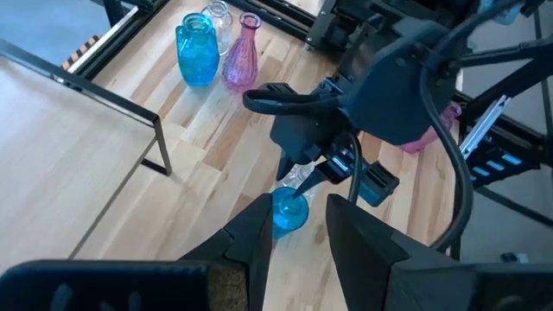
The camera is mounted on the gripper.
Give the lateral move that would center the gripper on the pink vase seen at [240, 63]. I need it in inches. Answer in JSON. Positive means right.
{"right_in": -3.1}
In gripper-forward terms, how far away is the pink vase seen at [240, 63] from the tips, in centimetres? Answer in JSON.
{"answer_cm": 43.6}
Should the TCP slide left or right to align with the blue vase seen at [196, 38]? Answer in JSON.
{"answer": "left"}
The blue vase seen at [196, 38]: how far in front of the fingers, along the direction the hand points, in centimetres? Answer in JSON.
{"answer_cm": 38.7}
